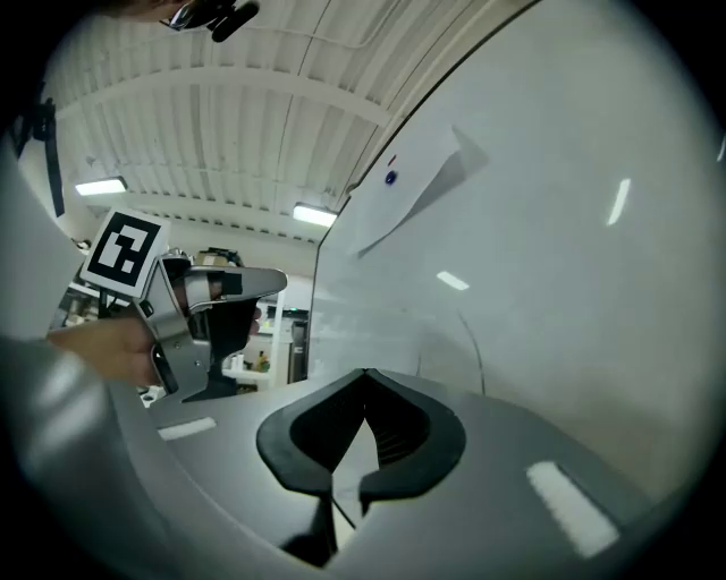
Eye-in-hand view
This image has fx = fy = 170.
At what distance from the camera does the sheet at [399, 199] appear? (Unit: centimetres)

Approximately 27.7cm

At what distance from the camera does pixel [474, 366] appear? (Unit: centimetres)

Approximately 12.6cm

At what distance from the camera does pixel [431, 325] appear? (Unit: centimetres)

Approximately 17.7cm

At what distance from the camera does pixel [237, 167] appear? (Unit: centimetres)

Approximately 134.0cm

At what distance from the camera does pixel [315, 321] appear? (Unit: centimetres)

Approximately 57.6cm

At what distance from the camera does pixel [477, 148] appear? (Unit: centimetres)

Approximately 15.2cm

